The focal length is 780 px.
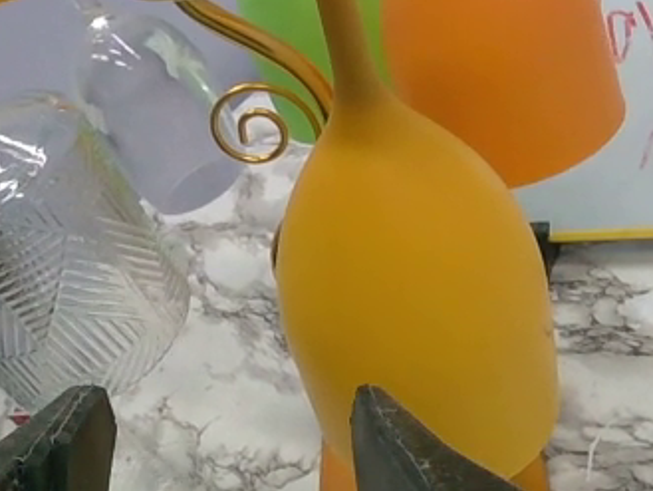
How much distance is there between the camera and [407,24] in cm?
28.2

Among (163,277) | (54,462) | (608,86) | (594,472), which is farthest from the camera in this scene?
(594,472)

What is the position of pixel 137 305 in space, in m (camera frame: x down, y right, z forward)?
(0.017, -0.053, 0.214)

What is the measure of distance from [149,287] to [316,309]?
4.9cm

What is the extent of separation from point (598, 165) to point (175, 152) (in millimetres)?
257

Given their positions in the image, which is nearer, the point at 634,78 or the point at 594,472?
the point at 594,472

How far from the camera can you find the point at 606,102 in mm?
295

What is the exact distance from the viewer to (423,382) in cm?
20.2

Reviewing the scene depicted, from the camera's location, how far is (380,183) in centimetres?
18.9

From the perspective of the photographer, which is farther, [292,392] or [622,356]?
[292,392]

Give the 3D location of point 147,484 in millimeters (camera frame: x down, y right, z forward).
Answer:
(159, -119, 501)

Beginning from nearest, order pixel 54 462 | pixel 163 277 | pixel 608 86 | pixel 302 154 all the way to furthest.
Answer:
pixel 54 462 → pixel 163 277 → pixel 608 86 → pixel 302 154

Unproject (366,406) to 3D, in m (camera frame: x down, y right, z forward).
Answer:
(0.027, 0.006, 0.128)

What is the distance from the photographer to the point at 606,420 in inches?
16.46

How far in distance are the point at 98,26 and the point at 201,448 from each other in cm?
27.9

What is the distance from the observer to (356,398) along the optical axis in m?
0.135

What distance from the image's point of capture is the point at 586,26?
0.282 m

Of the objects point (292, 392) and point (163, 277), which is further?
point (292, 392)

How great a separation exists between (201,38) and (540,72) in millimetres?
675

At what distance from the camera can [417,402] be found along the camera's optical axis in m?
0.205

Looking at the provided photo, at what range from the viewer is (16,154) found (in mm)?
190

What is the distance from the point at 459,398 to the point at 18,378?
0.120 meters

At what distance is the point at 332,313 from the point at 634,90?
338 mm
